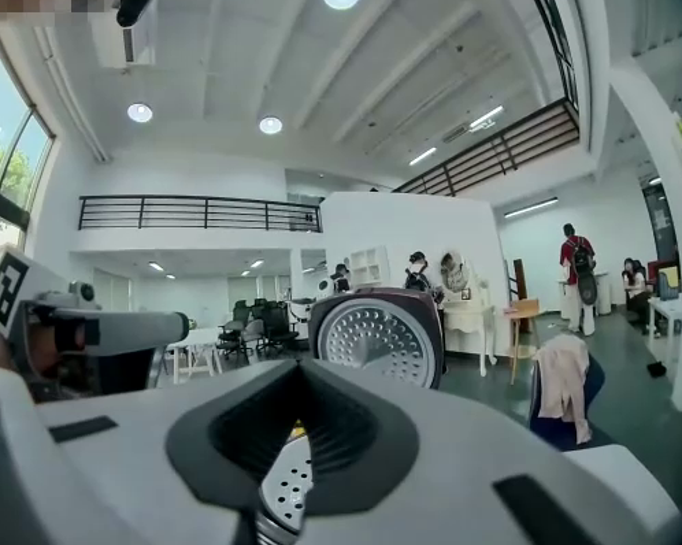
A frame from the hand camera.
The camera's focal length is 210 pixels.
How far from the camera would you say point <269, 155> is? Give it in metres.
5.14

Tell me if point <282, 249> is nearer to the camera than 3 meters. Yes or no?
No.

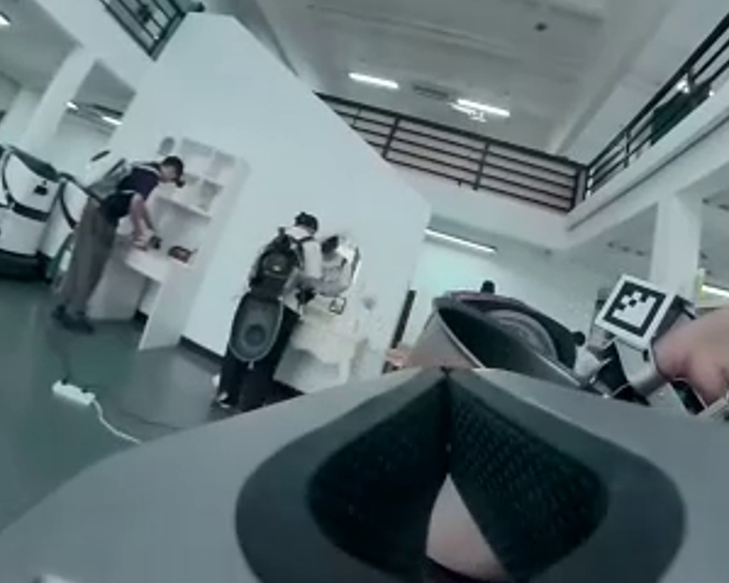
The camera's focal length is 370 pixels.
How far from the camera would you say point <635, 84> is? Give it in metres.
4.62

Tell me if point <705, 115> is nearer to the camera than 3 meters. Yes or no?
Yes.

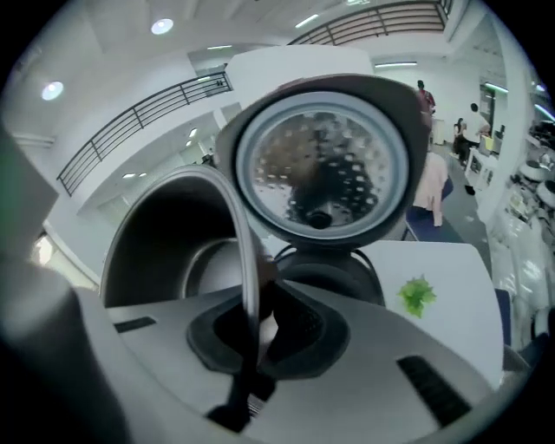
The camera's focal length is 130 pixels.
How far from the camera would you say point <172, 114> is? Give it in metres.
2.47

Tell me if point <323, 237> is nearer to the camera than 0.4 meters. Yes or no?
Yes.

